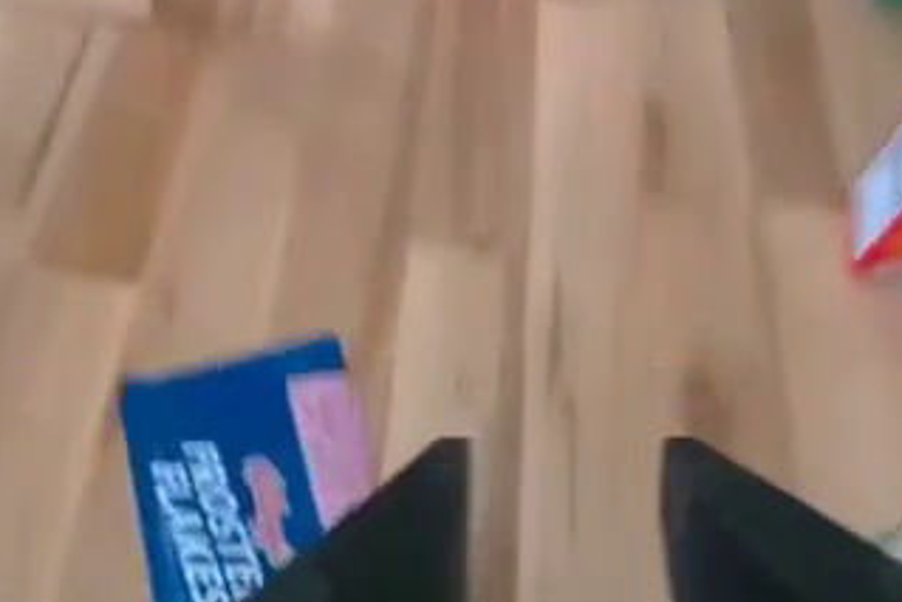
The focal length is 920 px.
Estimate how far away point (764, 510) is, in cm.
8.5
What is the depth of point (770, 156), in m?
0.386
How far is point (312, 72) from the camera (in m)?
0.367
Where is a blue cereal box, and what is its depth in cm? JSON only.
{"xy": [247, 442], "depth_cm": 16.0}
